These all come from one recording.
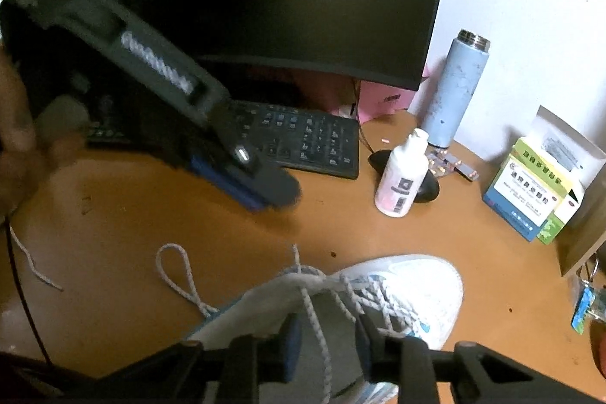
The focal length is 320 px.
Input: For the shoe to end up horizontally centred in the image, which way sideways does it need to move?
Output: Left
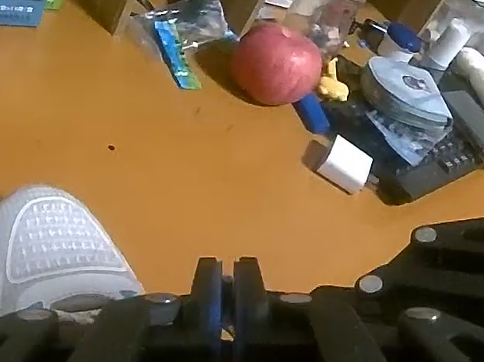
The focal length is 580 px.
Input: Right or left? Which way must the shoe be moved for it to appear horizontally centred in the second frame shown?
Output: Right
